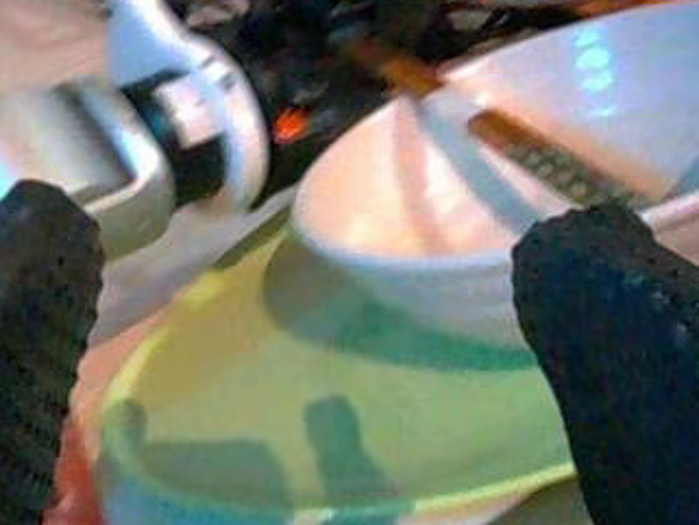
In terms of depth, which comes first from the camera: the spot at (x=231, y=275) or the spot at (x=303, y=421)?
the spot at (x=303, y=421)
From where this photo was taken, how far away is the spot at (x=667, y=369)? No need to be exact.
~8 centimeters
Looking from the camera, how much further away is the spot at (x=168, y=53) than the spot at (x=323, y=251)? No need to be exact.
~6 centimeters
